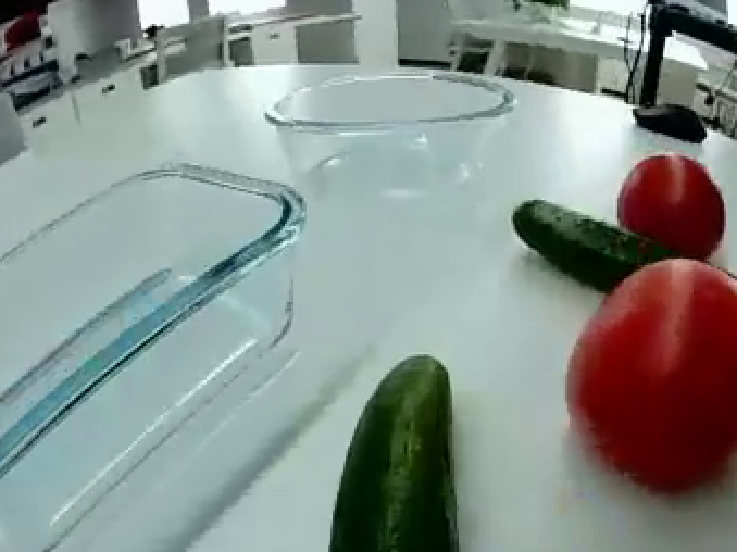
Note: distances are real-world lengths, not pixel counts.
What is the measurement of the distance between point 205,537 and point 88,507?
0.171ft

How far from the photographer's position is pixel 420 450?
114mm

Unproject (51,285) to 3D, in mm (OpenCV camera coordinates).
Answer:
(-160, -1, 192)

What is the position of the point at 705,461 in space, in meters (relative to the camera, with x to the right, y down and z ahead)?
(0.098, 0.050, 0.099)

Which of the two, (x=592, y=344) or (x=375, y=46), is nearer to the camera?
(x=592, y=344)

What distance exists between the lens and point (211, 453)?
15.1 centimetres

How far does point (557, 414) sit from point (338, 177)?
0.201 m

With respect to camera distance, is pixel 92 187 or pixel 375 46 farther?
pixel 375 46

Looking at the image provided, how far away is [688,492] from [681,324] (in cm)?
6.8

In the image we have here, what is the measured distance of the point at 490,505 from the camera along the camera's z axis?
12.7cm

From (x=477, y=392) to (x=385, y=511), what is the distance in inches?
3.04

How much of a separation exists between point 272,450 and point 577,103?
0.569 m

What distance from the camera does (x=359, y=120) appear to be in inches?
14.46

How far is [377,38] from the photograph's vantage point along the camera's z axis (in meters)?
3.672

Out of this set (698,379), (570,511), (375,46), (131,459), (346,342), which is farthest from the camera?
(375,46)

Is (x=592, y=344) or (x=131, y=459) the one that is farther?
(x=131, y=459)

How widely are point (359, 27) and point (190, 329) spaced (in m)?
3.905

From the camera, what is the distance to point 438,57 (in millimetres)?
4454

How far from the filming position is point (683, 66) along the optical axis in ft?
4.670

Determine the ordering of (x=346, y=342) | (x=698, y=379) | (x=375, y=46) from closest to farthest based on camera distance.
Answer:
(x=698, y=379) → (x=346, y=342) → (x=375, y=46)

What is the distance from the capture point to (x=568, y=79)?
92.12 inches

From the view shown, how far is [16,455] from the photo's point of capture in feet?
0.297

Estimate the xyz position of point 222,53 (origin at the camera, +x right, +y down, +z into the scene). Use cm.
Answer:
(-84.4, -131.3, 235.7)
